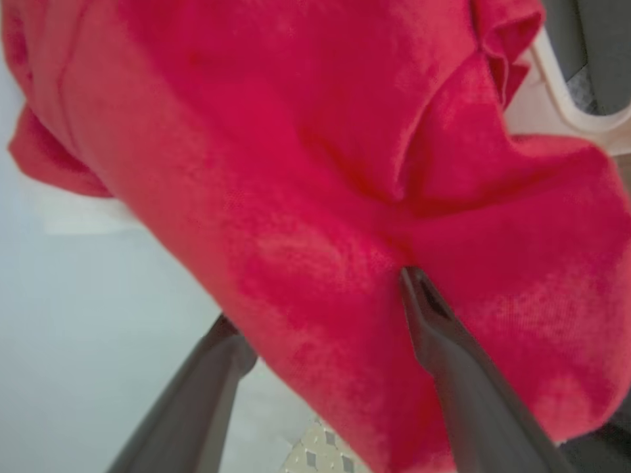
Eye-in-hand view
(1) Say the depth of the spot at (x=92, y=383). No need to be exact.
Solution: roughly 158mm
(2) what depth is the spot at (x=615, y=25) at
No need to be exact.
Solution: roughly 217mm
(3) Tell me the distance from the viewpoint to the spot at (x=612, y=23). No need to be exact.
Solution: roughly 218mm
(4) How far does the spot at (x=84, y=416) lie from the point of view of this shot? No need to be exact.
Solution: roughly 160mm
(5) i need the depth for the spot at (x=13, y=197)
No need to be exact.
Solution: roughly 127mm
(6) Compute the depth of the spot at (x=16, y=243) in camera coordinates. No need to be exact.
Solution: roughly 131mm
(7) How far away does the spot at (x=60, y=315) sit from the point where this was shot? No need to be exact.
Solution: roughly 146mm
